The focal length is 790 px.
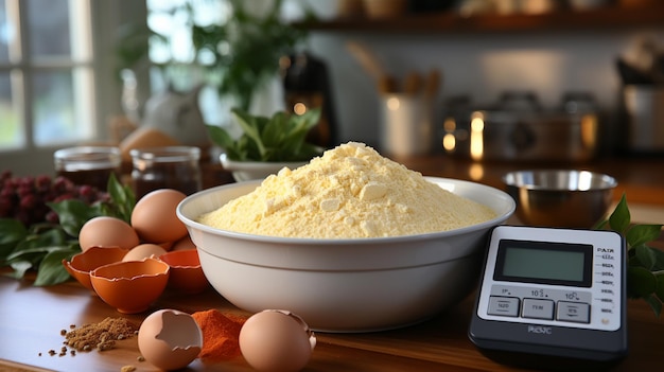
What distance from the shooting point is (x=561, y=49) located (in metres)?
2.69

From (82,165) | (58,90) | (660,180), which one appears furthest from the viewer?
(58,90)

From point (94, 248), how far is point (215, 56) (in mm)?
1944

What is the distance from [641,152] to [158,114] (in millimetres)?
1487

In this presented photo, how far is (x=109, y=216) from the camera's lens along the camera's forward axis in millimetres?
1098

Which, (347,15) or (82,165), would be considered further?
(347,15)

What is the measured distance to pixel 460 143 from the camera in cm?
247

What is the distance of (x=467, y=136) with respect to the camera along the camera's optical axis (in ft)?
8.02

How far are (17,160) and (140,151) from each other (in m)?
1.30

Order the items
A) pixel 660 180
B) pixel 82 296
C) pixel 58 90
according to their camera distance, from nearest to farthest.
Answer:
pixel 82 296 → pixel 660 180 → pixel 58 90

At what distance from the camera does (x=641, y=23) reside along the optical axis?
2.51 metres

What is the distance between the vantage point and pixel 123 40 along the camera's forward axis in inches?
106

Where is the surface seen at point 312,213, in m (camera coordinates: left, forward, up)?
(0.02, 0.79, -0.03)

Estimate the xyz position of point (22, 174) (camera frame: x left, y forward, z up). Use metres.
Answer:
(0.96, 2.44, 0.04)

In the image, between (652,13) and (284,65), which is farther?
(284,65)

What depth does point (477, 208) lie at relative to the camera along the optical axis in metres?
0.90

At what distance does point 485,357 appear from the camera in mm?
739

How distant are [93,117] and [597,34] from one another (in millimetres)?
1724

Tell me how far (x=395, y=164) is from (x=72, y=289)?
436 mm

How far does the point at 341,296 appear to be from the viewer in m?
0.76

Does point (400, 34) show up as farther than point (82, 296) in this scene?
Yes

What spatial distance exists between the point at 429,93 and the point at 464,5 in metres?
0.33

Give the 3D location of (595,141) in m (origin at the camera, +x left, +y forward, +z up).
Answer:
(-0.81, 2.41, 0.14)
